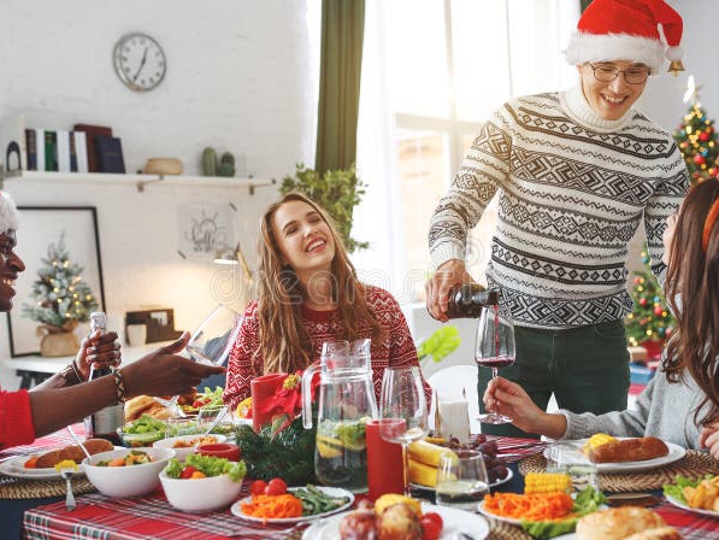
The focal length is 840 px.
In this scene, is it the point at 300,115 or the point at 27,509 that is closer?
the point at 27,509

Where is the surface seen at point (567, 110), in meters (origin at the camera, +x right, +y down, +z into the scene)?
(0.57, -0.44, 2.28)

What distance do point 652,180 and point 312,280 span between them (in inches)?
39.0

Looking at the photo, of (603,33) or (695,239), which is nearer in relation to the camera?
(695,239)

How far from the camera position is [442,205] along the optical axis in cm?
225

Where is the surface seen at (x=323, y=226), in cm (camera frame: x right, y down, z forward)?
(-11, -13, 249)

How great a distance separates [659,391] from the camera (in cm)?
171

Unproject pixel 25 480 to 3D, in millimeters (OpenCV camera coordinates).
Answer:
(-633, 399, 1627)

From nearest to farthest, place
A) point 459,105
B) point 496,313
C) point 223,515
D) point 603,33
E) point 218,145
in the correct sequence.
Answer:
point 223,515, point 496,313, point 603,33, point 218,145, point 459,105

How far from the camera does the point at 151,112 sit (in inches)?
174

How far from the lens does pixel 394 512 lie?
1.11m

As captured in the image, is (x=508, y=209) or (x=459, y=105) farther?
(x=459, y=105)

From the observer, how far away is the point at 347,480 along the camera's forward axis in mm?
1408

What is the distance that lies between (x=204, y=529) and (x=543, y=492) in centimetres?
51

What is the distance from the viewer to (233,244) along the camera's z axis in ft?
15.7

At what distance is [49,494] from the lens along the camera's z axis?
1.52m

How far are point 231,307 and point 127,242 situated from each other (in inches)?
26.0

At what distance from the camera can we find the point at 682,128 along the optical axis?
6750 mm

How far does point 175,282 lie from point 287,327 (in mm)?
2325

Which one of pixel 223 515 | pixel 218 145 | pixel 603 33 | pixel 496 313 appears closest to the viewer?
pixel 223 515

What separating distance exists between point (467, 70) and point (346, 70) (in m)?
1.56

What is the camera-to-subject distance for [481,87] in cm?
652

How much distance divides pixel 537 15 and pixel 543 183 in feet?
17.9
